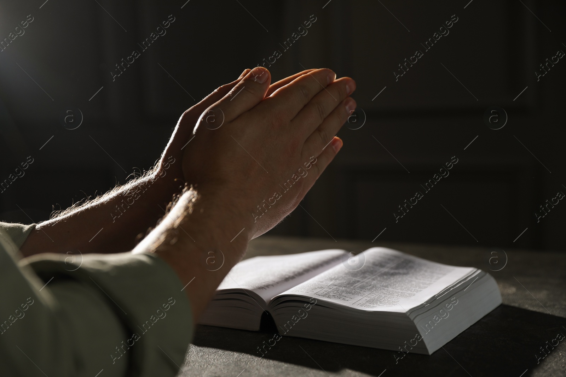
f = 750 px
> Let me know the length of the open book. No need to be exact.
27 cm
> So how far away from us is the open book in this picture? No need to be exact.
70 cm
